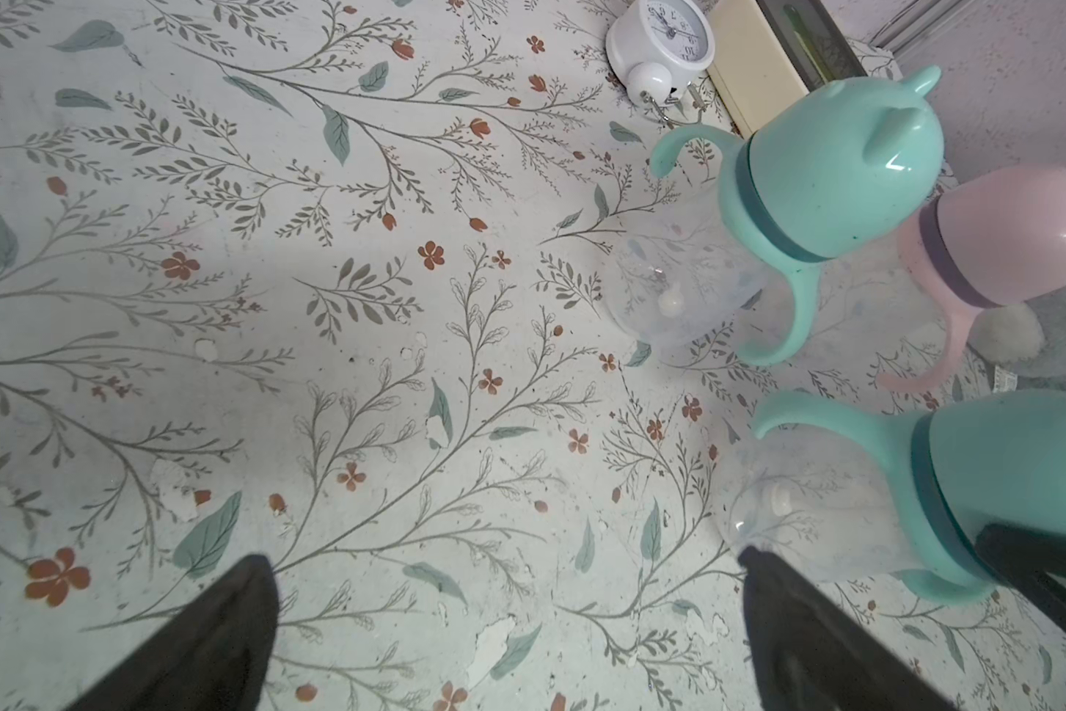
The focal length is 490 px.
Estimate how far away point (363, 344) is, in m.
0.26
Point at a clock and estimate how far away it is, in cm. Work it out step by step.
Pixel: (662, 36)
Endpoints: (622, 15), (693, 78)
Size in pixels = √((693 - 622)² + (78 - 15)²) = 95 px
Real size ≈ 7.4 cm
Depth = focal length × real size / size in pixels = 490 × 7.4 / 95 = 38.2 cm
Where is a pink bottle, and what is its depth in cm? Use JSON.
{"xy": [1023, 228], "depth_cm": 25.3}
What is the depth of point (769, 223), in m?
0.22
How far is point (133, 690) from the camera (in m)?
0.06
